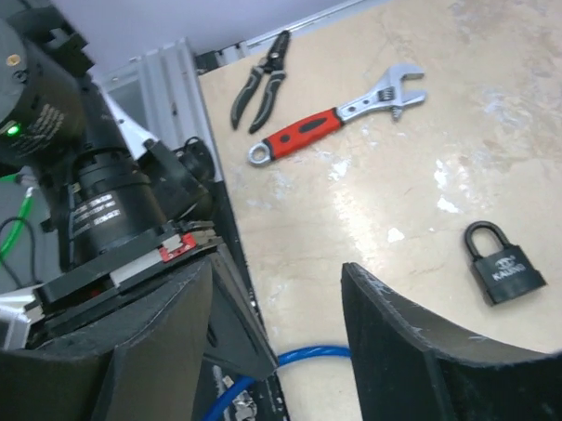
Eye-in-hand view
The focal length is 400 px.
Question: Which side edge of the image, right or left, would the black padlock reach first if pushed sideways along the shortest route out?
Answer: right

Question: Moving sideways at a steady speed, the black padlock would exit the picture quickest by heading which way, left or right?
Answer: right

